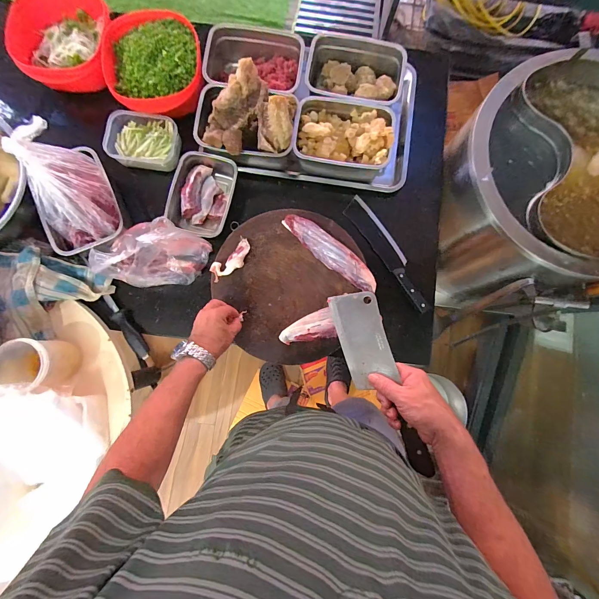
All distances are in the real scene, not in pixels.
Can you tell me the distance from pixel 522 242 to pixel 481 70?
42.73 inches

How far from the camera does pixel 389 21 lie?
1404 millimetres

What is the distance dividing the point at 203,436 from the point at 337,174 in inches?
44.81

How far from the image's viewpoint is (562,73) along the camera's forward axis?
0.666 meters

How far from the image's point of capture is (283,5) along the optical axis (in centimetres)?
154.6

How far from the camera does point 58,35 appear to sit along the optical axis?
26.75 inches

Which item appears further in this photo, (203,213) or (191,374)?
(203,213)

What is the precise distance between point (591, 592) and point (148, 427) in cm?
175.5

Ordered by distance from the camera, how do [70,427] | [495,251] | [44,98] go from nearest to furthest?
1. [70,427]
2. [495,251]
3. [44,98]

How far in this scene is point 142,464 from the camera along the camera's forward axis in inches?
14.59

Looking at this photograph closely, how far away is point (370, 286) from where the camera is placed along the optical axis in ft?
1.981

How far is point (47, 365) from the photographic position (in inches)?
20.75

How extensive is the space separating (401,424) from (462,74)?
5.119 feet

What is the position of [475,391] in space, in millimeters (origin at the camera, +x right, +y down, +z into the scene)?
(726, 379, 1209)

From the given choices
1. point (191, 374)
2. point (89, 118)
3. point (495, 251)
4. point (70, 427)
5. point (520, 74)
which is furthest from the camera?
point (89, 118)

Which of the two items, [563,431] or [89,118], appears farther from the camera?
[563,431]

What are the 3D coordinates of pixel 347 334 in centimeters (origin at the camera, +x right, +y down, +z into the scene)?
(8.1, 5.9, 49.5)

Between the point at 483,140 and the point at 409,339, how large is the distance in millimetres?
440

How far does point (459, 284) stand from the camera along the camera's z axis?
95.8cm

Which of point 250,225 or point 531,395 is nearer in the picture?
point 250,225

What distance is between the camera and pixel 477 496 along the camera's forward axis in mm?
350

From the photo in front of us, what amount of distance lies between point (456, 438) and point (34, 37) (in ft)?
3.809

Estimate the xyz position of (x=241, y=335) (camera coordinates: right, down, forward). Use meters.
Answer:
(-0.120, 0.075, 0.609)
